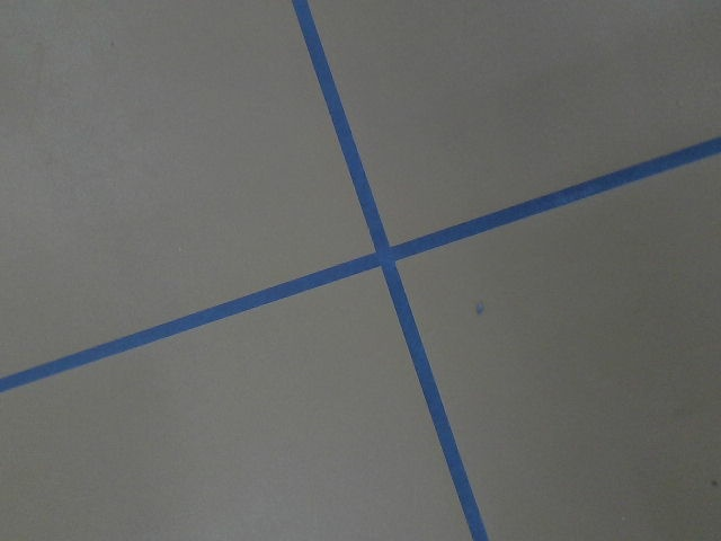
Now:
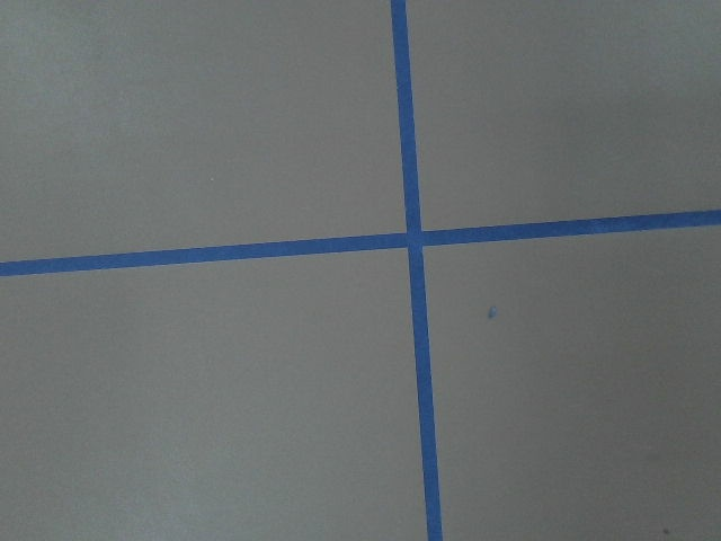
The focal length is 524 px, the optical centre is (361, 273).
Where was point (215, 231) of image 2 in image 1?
[196, 297]
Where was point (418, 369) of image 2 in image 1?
[422, 381]
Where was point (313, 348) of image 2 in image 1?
[316, 386]
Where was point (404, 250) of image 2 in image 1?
[379, 269]
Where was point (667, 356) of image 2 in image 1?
[667, 308]
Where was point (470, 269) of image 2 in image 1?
[447, 272]
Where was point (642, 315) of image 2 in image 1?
[630, 273]
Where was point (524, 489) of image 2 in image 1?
[557, 475]
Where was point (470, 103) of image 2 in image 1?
[404, 110]
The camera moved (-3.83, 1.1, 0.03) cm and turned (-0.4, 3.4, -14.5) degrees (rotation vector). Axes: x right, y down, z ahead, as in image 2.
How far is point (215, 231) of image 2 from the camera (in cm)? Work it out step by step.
Match in image 1: (196, 297)
Lens distortion: small
Corrected for the turn = (196, 297) rotated by (0.4, -3.4, 14.5) degrees = (161, 247)
Parallax in x = 161 - 215 = -54 px
Pixels from centre = 161 - 361 = -200 px
Depth = (focal length * move right - pixels from centre * move ahead) / parallax = (524 * (-3.83) - (-200) * 0.03) / (-54) = (-2006.92 - (-6)) / (-54) = -2000.92 / (-54) = 37.1 cm
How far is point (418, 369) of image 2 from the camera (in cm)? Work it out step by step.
Match in image 1: (422, 381)
Lens distortion: small
Corrected for the turn = (422, 381) rotated by (0.4, -3.4, 14.5) degrees = (363, 385)
Parallax in x = 363 - 418 = -55 px
Pixels from centre = 363 - 361 = 2 px
Depth = (focal length * move right - pixels from centre * move ahead) / parallax = (524 * (-3.83) - 2 * 0.03) / (-55) = (-2006.92 - 0.06) / (-55) = -2006.98 / (-55) = 36.5 cm
